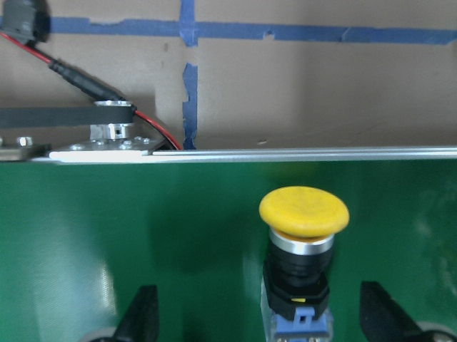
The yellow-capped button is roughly 0.041 m across.
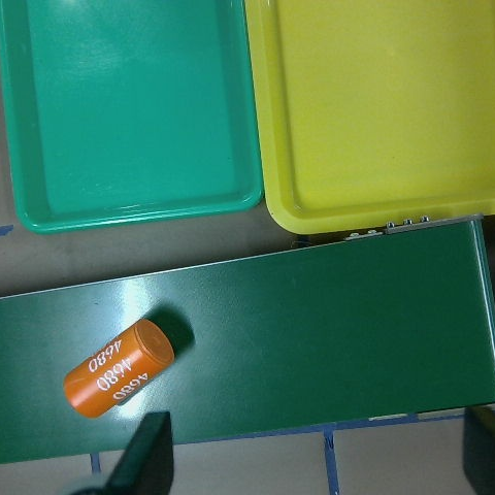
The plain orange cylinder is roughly 0.048 m across.
